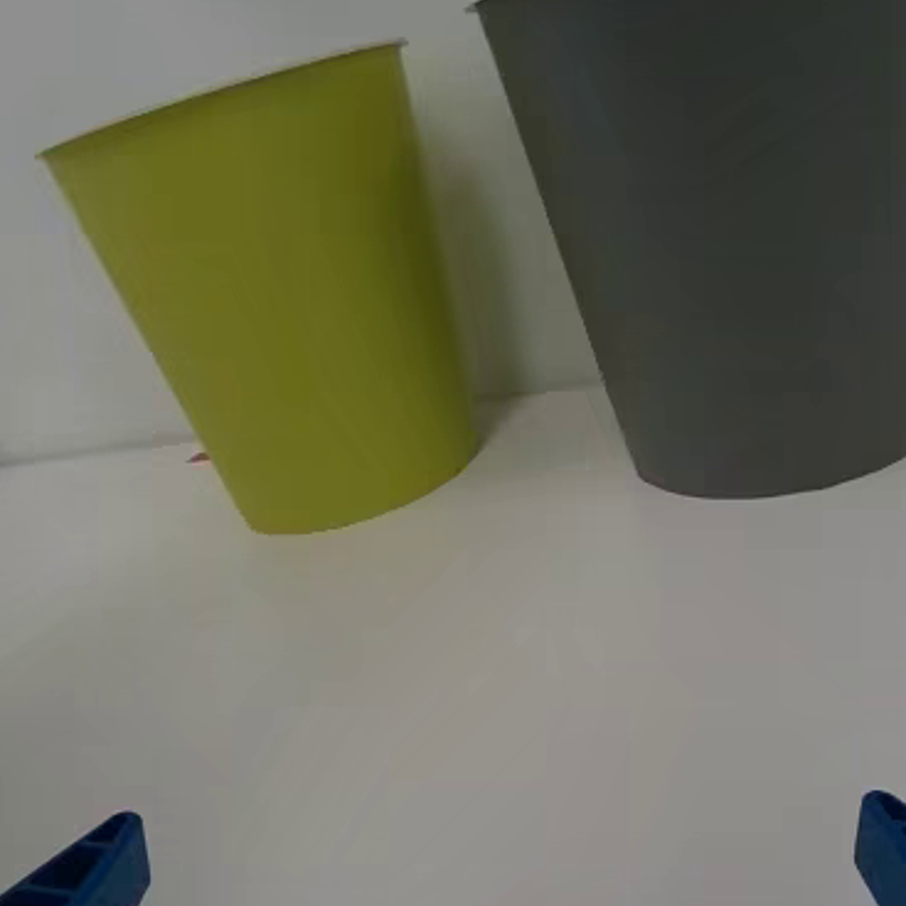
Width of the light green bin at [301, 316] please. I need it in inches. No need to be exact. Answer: 7 inches
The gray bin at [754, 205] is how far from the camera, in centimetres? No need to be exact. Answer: 37 centimetres
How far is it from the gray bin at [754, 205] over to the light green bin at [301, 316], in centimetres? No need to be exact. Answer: 23 centimetres
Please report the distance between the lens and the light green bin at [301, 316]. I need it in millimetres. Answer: 487 millimetres
